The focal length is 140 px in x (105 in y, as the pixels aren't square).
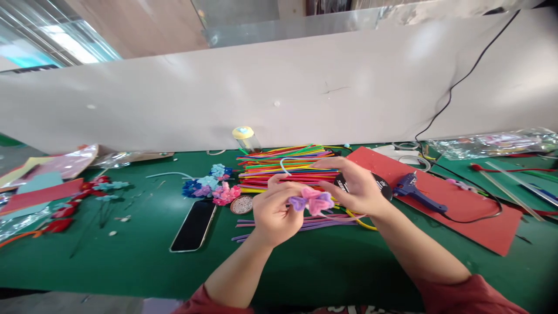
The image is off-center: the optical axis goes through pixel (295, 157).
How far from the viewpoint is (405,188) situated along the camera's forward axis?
0.37m

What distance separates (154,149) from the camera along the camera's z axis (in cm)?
67.4

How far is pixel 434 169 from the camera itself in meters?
0.44

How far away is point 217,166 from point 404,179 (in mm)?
579

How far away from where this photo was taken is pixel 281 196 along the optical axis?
0.478 feet

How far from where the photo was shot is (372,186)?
16.7 centimetres

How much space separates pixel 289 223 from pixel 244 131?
397 mm

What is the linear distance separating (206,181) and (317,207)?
0.41m

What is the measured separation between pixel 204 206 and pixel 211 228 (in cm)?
8.4

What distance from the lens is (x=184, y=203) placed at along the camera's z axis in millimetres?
439

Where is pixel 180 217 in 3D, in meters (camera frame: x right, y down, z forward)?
(-0.333, 0.232, 0.396)

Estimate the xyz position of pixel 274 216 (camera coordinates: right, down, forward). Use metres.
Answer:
(-0.022, 0.084, 0.146)

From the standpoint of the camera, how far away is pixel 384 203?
0.18 meters

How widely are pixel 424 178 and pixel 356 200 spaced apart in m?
0.39

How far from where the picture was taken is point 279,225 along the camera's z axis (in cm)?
14.8

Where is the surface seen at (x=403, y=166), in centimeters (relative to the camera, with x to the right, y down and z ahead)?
(35.2, 3.9, 44.1)

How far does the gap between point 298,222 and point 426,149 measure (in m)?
0.61

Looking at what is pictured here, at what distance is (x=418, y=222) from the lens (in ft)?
1.09
